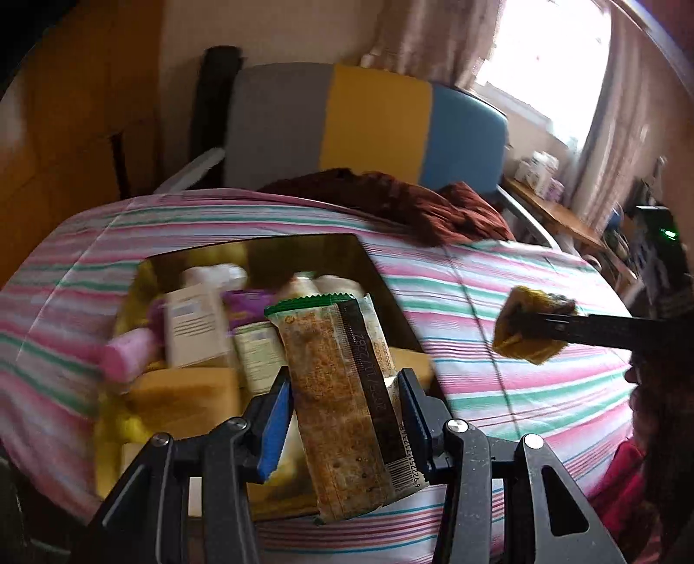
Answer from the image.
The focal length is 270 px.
Query: what is distance of the pink cylinder at (130, 354) to the camera
(Unit: cm) Leave out the unit.
Result: 16.1
Query: Is it the case that the crumpled rust-brown cloth at (412, 204) lies farther from the camera than the spot at pixel (309, 435)?
Result: yep
Query: What is the distance between the camera and the spot at pixel (417, 273)? (Unit: cm) Leave out the unit.
Result: 37.9
Query: What's the distance between the pink cylinder at (130, 354) and the spot at pixel (245, 246)? (Unit: cm) Leave out the unit.
Result: 18.6
